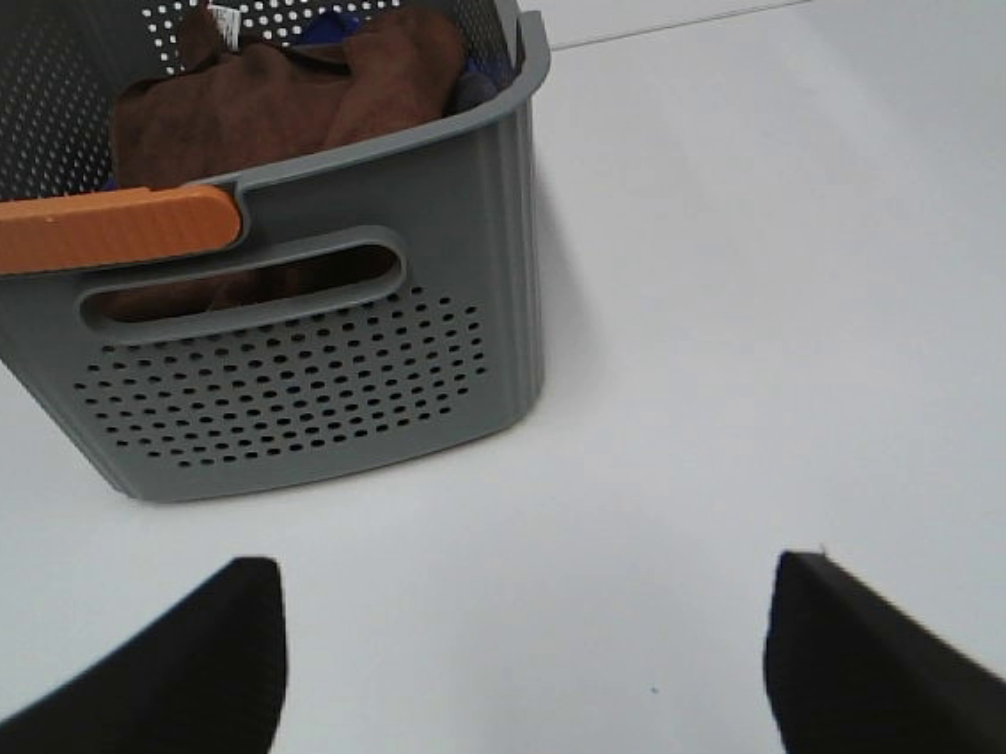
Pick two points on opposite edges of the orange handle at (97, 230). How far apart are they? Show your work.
Physical size ≈ 2.5 cm
Edge pixels: (94, 194), (101, 264)
Size in the image = √((101 − 94)² + (264 − 194)²) = 70 px
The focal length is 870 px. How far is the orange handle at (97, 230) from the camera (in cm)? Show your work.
Distance = focal length × physical size / size in the image = 870 × 2.5 / 70 = 31.1 cm
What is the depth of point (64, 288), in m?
0.320
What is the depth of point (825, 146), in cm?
59.9
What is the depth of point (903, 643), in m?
0.092
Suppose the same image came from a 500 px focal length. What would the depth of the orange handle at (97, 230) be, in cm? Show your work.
Distance = focal length × physical size / size in the image = 500 × 2.5 / 70 = 17.9 cm
